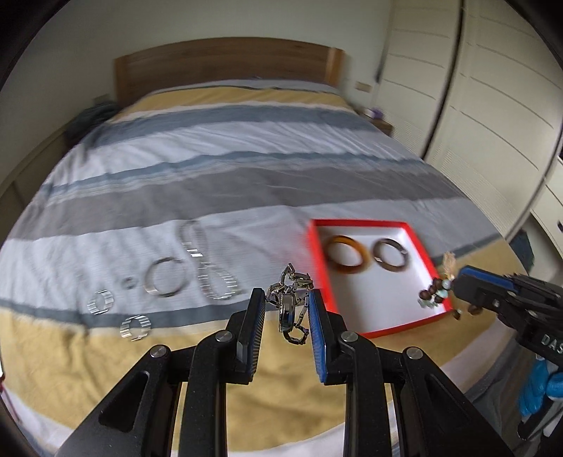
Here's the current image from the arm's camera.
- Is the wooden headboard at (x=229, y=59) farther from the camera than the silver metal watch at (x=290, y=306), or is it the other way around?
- Of the wooden headboard at (x=229, y=59) and the silver metal watch at (x=290, y=306), the more distant from the viewpoint is the wooden headboard.
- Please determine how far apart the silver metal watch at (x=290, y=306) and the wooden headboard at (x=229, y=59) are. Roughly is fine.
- The real-world distance between the silver metal watch at (x=290, y=306) and the wooden headboard at (x=229, y=59) is approximately 179 cm.
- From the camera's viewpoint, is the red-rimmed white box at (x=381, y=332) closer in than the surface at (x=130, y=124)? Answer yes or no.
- yes
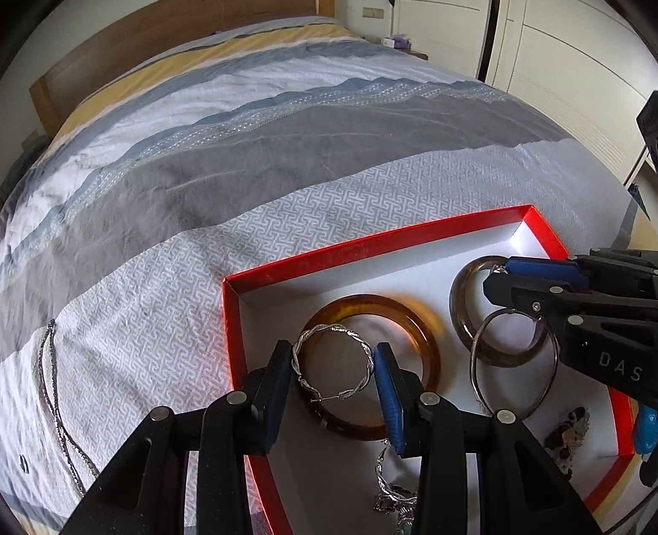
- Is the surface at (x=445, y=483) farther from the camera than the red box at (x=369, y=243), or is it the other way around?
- Of the surface at (x=445, y=483) and the red box at (x=369, y=243), the more distant from the viewpoint is the red box at (x=369, y=243).
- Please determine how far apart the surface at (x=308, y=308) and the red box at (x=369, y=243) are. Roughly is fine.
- The real-world distance between the surface at (x=308, y=308) and the red box at (x=369, y=243) is approximately 5 cm.
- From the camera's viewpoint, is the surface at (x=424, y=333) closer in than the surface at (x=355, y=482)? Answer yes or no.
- no
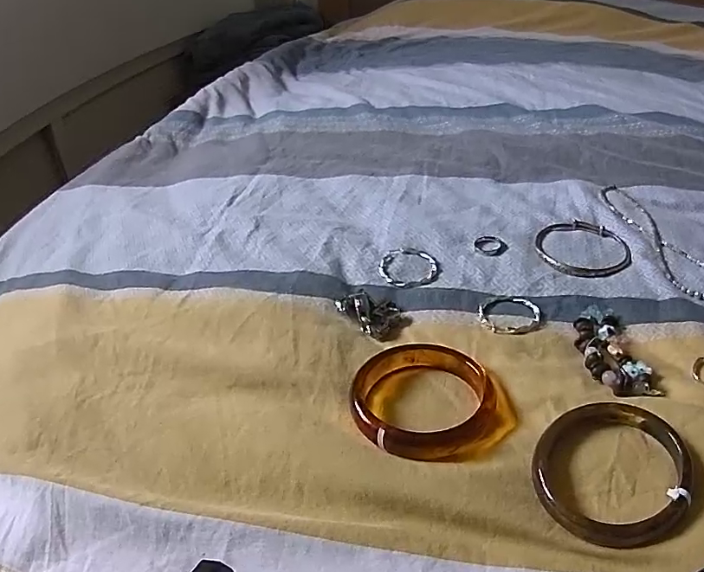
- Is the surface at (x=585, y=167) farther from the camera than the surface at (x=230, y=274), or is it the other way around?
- Of the surface at (x=585, y=167) and the surface at (x=230, y=274), the more distant from the viewpoint is the surface at (x=585, y=167).
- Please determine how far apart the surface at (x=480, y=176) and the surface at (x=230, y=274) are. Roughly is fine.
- The real-world distance between the surface at (x=480, y=176) and the surface at (x=230, y=274) is approximately 25 cm.
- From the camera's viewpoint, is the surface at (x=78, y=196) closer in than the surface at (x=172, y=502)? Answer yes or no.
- no
